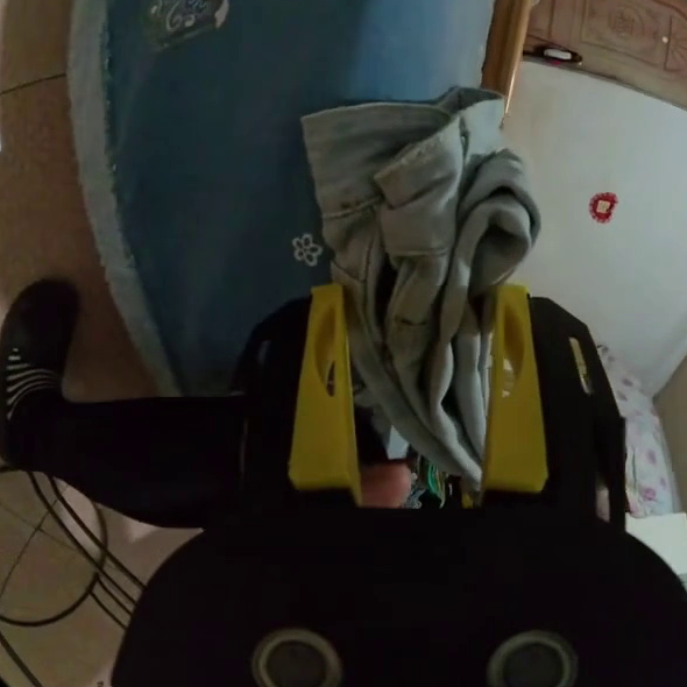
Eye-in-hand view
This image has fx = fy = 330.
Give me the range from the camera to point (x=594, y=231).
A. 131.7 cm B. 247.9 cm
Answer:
B.
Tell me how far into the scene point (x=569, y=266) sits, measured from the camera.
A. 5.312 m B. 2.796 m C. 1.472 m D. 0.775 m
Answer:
B.
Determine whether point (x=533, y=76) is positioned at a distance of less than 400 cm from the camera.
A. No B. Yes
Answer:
B.
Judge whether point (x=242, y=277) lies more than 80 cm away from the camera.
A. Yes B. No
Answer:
B.
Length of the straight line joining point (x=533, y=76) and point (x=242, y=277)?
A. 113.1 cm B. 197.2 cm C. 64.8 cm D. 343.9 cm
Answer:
D.
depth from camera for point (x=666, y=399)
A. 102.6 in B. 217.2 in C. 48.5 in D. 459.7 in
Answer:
A.
